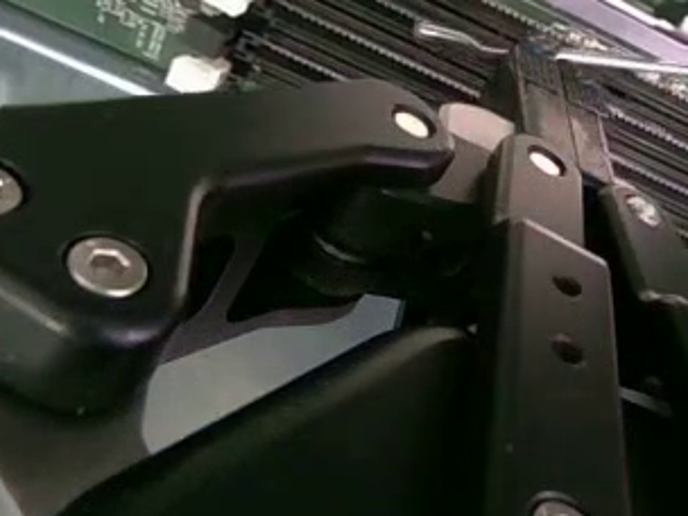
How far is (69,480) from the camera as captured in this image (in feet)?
0.237

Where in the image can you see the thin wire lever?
(446, 32)

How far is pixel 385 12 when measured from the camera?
0.173 meters

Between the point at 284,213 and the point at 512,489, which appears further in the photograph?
the point at 284,213

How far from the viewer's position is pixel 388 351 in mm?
85

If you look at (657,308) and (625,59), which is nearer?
(657,308)

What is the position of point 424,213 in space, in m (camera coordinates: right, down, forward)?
(0.010, -0.005, 0.108)

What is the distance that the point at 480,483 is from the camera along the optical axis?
6.7 centimetres

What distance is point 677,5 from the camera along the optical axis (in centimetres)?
16.0

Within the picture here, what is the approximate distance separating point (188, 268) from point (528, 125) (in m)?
0.066

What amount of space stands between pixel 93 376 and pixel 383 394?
0.077ft

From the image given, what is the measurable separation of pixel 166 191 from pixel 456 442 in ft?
0.113

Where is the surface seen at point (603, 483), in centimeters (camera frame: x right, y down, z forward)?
(2.0, 1.7, 6.9)

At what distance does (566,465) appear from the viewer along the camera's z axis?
6.9 centimetres

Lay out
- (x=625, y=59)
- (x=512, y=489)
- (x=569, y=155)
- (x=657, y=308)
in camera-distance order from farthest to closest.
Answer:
(x=625, y=59) > (x=569, y=155) > (x=657, y=308) > (x=512, y=489)

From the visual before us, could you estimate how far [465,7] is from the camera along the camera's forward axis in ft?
0.559

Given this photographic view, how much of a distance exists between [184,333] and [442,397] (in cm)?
2.9

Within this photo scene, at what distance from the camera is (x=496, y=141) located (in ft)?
0.417
